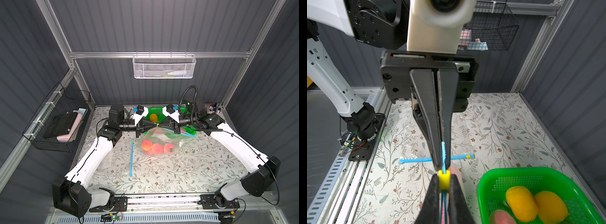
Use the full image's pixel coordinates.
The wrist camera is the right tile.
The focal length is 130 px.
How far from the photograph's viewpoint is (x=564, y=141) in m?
0.548

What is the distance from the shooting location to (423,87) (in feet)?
0.340

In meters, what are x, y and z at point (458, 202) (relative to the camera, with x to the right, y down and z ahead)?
(0.001, 0.045, 0.068)

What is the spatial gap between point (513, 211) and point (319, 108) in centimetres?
86.4

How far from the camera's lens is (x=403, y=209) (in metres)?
0.349

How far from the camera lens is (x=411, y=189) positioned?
1.258ft

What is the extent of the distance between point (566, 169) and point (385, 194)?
0.612 meters

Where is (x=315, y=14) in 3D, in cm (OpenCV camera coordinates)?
(-20.0, -13.0, 15.8)

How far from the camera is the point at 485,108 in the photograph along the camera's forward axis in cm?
65.2

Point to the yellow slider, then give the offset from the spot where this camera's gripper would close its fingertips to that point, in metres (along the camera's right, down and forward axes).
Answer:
(444, 182), offset (0.000, -0.005, -0.010)

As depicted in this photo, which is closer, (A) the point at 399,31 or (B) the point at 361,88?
(A) the point at 399,31

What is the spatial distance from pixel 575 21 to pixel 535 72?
22.5 centimetres

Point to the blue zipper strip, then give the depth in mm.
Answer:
(443,152), 95 mm

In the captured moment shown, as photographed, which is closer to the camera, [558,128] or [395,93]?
[395,93]

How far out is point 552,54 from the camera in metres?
0.594

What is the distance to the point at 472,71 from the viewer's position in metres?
0.141

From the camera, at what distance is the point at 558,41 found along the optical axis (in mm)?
562

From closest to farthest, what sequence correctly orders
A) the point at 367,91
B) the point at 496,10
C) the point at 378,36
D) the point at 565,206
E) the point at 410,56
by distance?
the point at 410,56 → the point at 378,36 → the point at 565,206 → the point at 496,10 → the point at 367,91

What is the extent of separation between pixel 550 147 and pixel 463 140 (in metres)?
0.351
